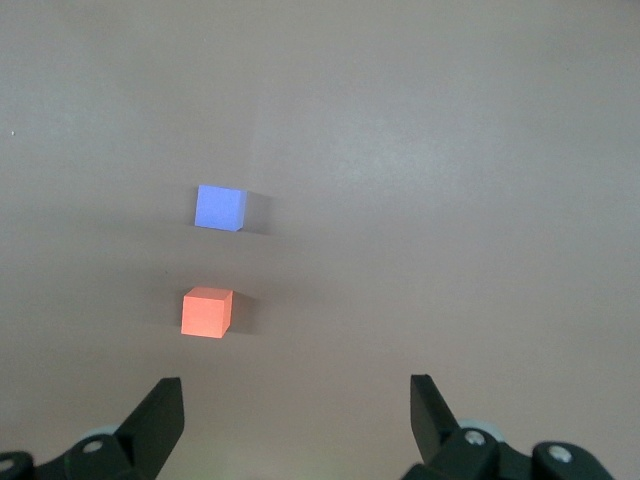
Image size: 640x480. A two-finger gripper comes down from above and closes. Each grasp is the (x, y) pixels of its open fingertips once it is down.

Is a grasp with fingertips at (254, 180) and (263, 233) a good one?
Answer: No

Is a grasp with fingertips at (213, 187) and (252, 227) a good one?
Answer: No

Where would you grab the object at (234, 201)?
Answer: [[195, 203], [249, 211]]

